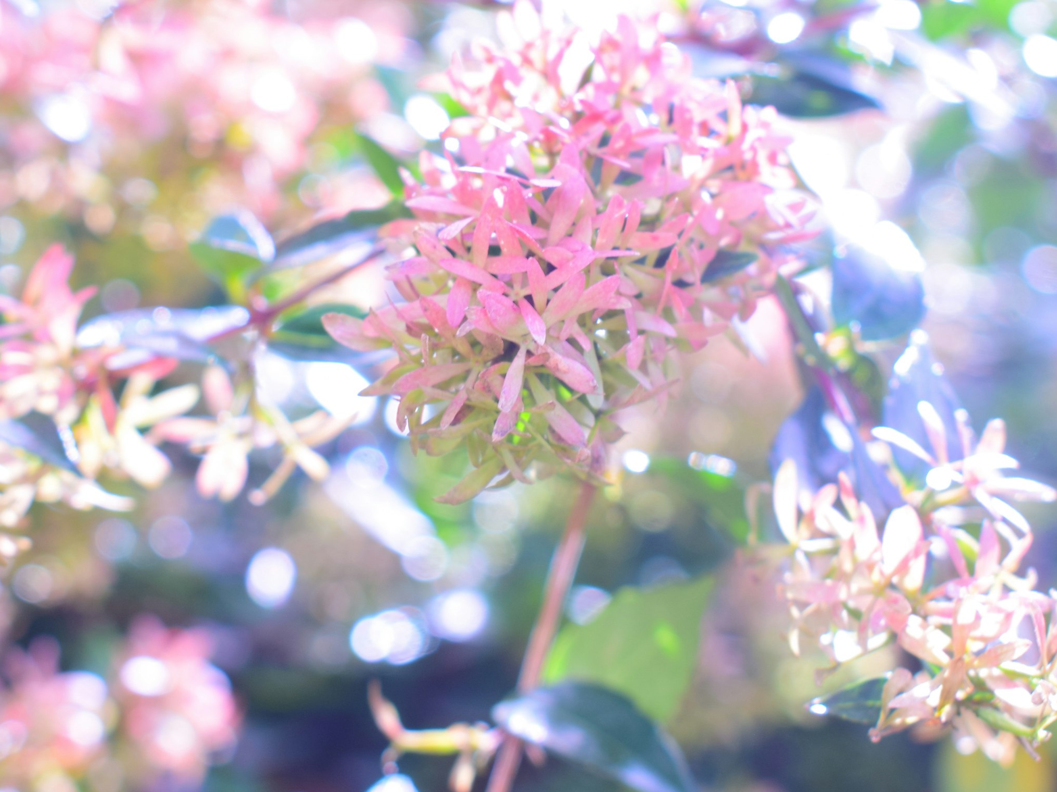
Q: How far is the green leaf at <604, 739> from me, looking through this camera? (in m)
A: I'd estimate 0.281 metres.
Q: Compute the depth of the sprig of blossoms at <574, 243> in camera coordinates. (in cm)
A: That's 21.5 centimetres.
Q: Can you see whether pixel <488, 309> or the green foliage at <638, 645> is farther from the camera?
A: The green foliage at <638, 645> is deeper.
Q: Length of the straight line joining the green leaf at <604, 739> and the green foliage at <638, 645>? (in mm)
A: Approximately 35 millimetres.
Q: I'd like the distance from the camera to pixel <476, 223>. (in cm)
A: Maybe 21.4 centimetres.
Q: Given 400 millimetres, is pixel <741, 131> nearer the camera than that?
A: Yes.
